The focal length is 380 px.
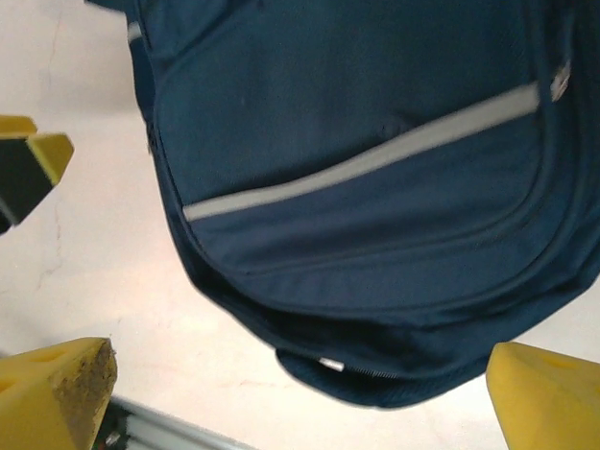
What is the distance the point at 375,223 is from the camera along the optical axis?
8.10 inches

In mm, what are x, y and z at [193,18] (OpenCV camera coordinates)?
(-71, -138, 248)

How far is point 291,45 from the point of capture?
21.4 cm

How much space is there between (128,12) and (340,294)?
0.318 m

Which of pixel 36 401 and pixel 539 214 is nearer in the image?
pixel 36 401

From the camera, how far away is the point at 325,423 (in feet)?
1.102

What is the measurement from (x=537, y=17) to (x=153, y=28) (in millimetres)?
249

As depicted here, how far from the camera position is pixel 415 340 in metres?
0.229

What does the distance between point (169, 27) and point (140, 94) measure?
0.091 metres

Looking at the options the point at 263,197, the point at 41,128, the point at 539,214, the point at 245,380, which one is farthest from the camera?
the point at 41,128

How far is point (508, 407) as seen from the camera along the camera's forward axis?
0.284ft

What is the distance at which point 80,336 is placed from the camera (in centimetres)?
49.5

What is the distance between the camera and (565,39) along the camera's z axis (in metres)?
0.164

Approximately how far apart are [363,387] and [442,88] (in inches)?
7.70

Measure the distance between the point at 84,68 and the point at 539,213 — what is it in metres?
0.522

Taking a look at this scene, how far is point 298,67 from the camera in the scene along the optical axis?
0.702ft

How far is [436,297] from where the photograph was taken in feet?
0.669

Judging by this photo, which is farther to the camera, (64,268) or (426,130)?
(64,268)

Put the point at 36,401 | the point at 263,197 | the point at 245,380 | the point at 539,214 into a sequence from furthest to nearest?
the point at 245,380
the point at 263,197
the point at 539,214
the point at 36,401

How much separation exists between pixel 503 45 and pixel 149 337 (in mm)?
432

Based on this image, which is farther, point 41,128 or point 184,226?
point 41,128

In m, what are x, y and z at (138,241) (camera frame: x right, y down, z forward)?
(-0.187, 0.019, 0.435)

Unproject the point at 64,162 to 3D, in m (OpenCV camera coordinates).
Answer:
(-0.167, -0.044, 0.263)
